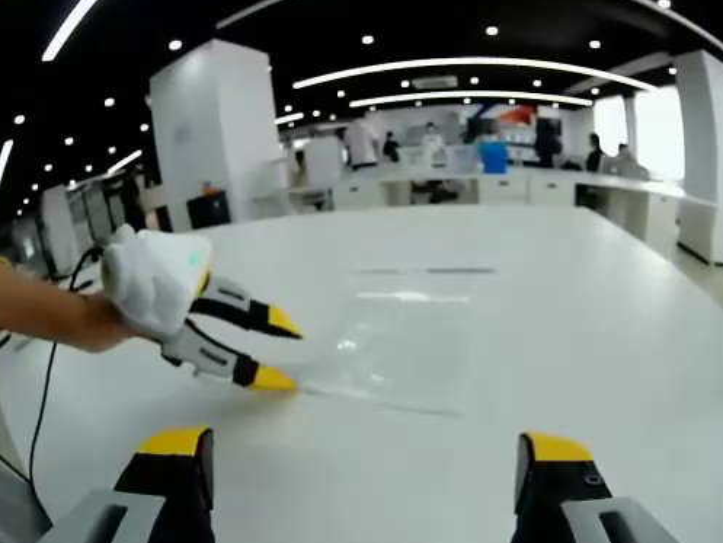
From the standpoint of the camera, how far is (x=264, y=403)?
0.890 feet

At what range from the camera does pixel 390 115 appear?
5486mm

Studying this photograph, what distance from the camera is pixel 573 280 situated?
1.395ft

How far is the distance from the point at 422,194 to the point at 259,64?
9.707 feet

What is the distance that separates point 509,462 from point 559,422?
0.061 metres

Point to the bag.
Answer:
(397, 342)

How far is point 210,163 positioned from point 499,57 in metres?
4.638

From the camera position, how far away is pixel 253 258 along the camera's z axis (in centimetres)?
76.3

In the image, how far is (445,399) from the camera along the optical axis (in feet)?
0.829

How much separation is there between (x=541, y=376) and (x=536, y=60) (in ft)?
18.642

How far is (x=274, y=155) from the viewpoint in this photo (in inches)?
117.59

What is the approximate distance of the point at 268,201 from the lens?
9.070 ft

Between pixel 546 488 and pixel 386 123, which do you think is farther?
pixel 386 123

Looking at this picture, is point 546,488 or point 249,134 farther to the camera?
point 249,134

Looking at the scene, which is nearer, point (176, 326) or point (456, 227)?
point (176, 326)

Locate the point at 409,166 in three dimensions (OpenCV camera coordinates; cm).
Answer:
(37.9, -83.5, 232.6)

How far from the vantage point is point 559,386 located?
0.766 ft

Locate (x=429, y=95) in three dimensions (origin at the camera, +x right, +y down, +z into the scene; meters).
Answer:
(1.308, -3.415, 5.143)
